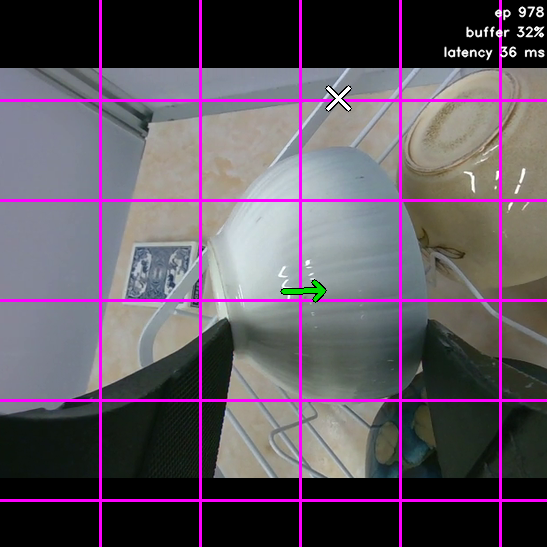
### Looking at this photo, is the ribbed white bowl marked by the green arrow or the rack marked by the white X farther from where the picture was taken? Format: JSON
{"value": "rack"}

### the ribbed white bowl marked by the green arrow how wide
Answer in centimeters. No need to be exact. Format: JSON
{"value_cm": 8}

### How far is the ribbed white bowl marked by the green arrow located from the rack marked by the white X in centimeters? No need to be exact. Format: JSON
{"value_cm": 13}

